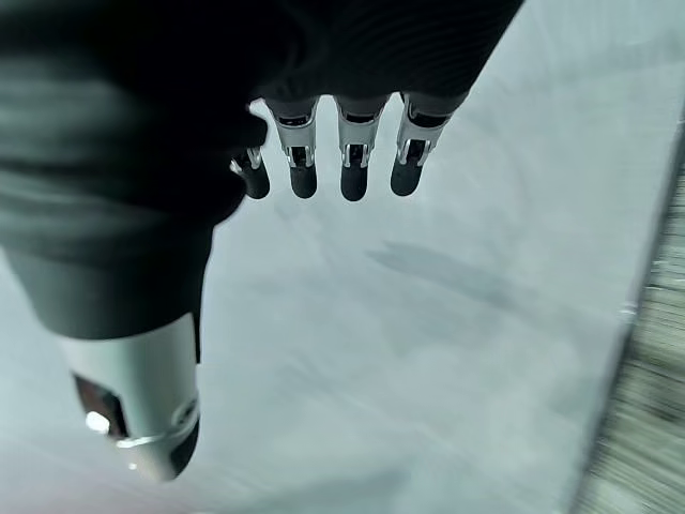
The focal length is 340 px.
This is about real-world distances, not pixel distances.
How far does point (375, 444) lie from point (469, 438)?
12.9 cm

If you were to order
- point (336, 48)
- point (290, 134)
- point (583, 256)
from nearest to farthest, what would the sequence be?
point (336, 48) → point (290, 134) → point (583, 256)

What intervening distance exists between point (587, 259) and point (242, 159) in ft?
1.375

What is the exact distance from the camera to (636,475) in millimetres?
468

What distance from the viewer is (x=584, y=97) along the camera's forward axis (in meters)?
0.310

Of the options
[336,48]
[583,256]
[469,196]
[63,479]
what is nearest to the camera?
[336,48]

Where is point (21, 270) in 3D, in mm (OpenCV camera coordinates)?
(-45, 0, 50)

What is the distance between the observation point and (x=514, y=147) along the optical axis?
0.914 feet

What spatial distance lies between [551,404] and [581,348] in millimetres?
80

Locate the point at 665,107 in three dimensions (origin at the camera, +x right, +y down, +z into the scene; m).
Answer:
(0.397, -0.194, 0.391)

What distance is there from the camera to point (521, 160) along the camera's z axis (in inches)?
11.29

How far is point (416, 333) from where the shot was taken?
0.907ft

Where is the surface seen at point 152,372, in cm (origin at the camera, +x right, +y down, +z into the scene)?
(-3.2, 1.8, 6.3)

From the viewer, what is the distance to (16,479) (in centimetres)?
16.4

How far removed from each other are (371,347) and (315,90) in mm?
207

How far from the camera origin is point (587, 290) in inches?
15.79

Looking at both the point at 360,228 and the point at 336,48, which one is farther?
the point at 360,228

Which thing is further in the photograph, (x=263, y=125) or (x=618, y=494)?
(x=618, y=494)

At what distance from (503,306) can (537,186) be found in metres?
0.114

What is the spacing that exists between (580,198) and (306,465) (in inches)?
14.31

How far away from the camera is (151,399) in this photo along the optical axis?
2.56 inches

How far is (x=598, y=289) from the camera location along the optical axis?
16.36 inches

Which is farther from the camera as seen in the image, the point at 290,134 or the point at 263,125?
the point at 290,134
